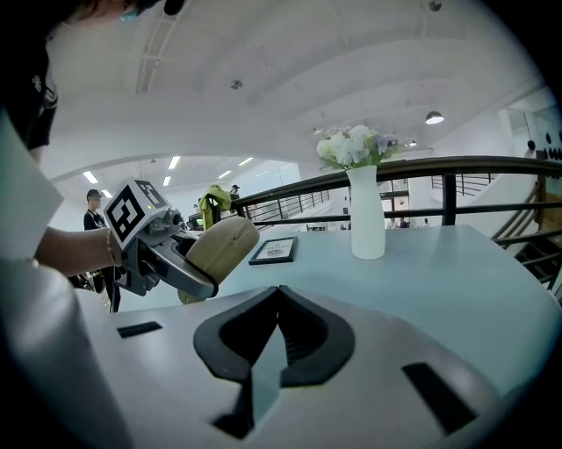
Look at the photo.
Looking at the surface at <397, 241> and the surface at <262, 153>, the camera sits closer to the surface at <397, 241>.
The surface at <249, 101> sits 3.07 m from the camera.
The camera is separated from the surface at <325, 278> by 0.32 m.
The surface at <245, 146> and the surface at <249, 101> are 1.51 m apart.
Compared with the surface at <370, 203>, the surface at <245, 146> is farther from the lens by 3.01 m.
The range from the camera to the surface at <166, 185> is 4.62 m.
